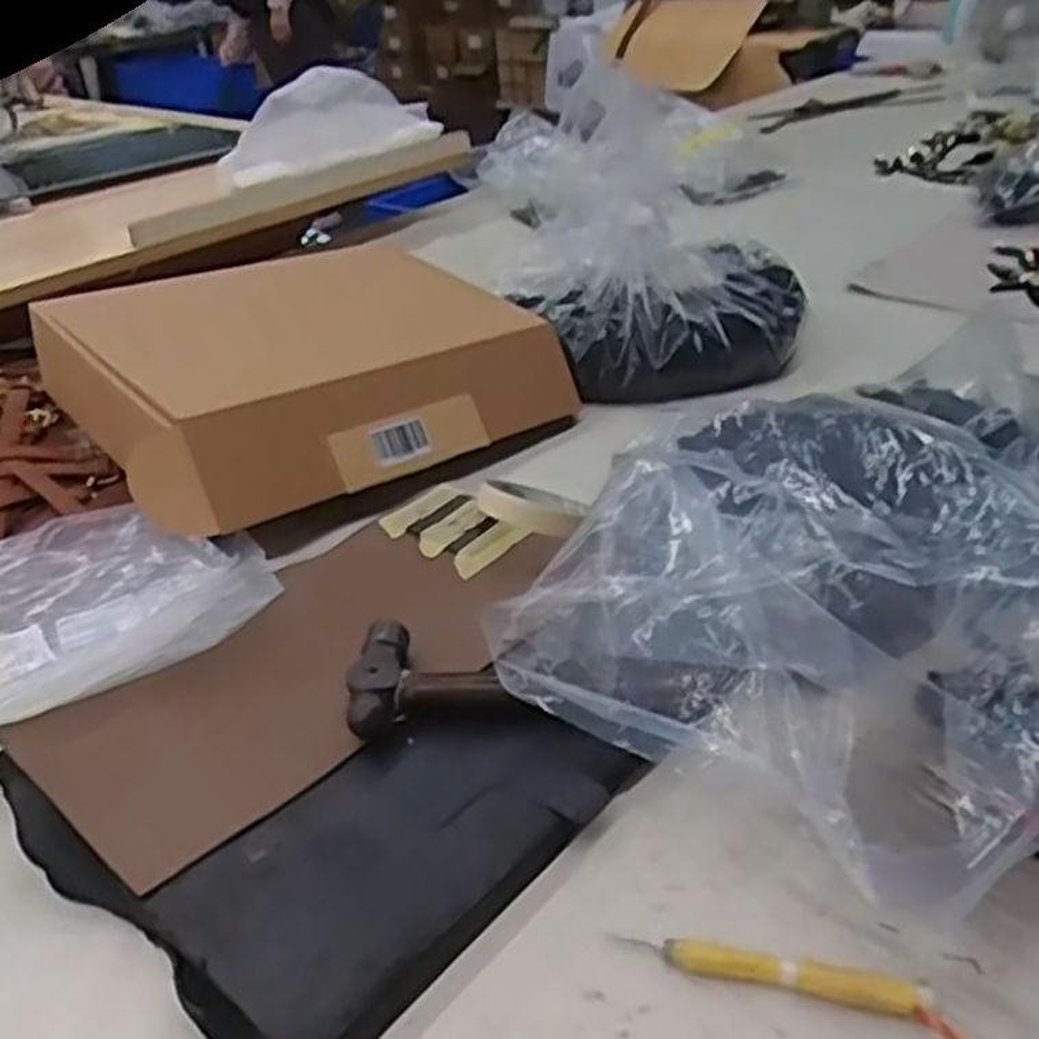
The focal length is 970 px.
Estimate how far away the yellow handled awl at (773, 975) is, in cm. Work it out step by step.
Endpoints: (619, 940), (932, 1004)
True size ≈ 13.2 cm
Size in the image = √((932 − 619)² + (1004 − 940)²) = 319 px
Depth = focal length × true size ÷ size in the image = 970 × 13.2 ÷ 319 = 40.1 cm
